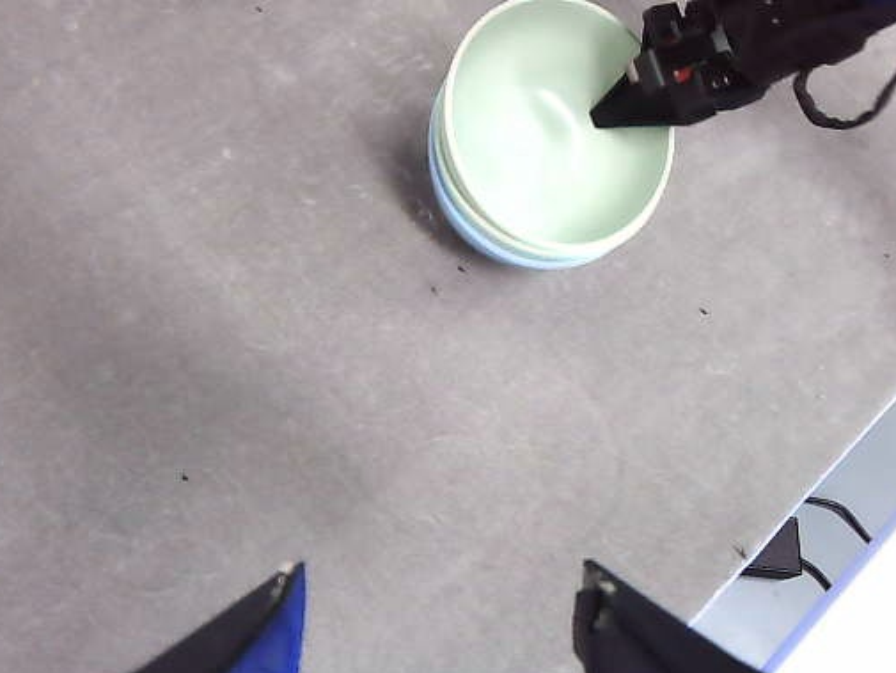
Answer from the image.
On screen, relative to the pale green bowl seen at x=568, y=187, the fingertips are lower.
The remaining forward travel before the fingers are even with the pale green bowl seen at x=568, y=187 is 40.6 cm.
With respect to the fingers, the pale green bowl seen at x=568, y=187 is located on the right.
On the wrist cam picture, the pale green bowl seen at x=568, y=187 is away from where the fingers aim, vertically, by 3.6 cm up.
